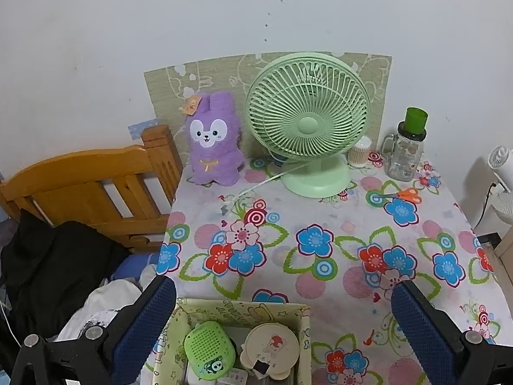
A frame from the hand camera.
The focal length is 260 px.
Toward the purple plush at (216, 159), the pale yellow fabric box at (191, 312) must move in the image in this vertical direction: up.
In this photo, the way the purple plush at (216, 159) must go, left or right, to reach the green desk fan at (308, 105) is right.
In this photo, the way the pale yellow fabric box at (191, 312) must go, left or right, to reach the green desk fan at (308, 105) is right.
In image terms, the vertical direction the green desk fan at (308, 105) must move to reach the pale yellow fabric box at (191, 312) is down.
Vertical direction in the photo, the small white container at (358, 155) to the pale yellow fabric box at (191, 312): down.
Moving the small white container at (358, 155) over to the purple plush at (216, 159) requires a horizontal shift in the frame to the left.
the small white container at (358, 155) is the destination; in depth from the camera, the green desk fan at (308, 105) goes farther
